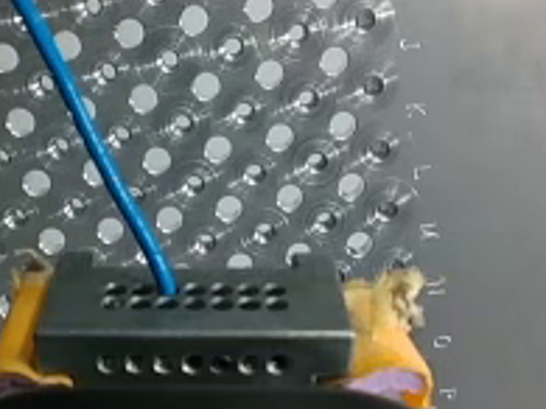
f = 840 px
Input: What's the camera's distance to point (424, 138)? Use inches.
Output: Approximately 10.8 inches.
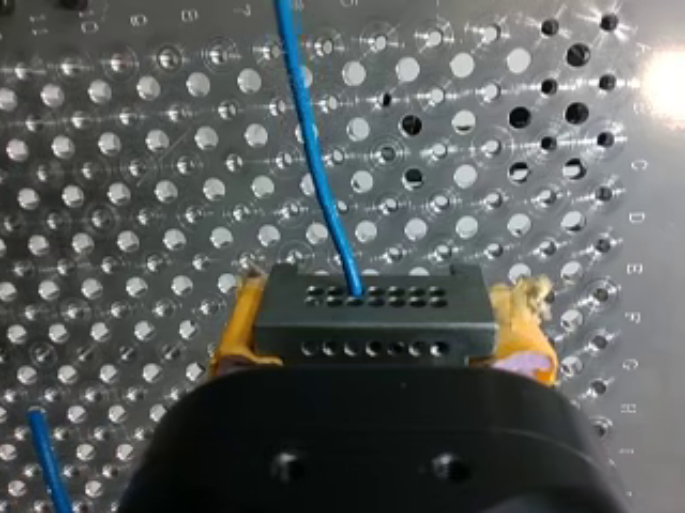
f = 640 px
Input: What's the camera's distance to point (300, 144)? Use inches.
Output: Approximately 9.9 inches.
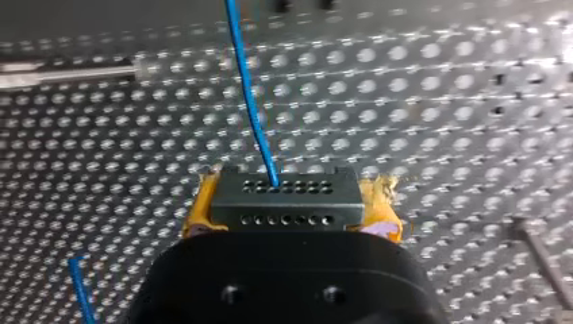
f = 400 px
Input: What's the camera's distance to point (43, 239)? Use inches.
Output: Approximately 16.0 inches.
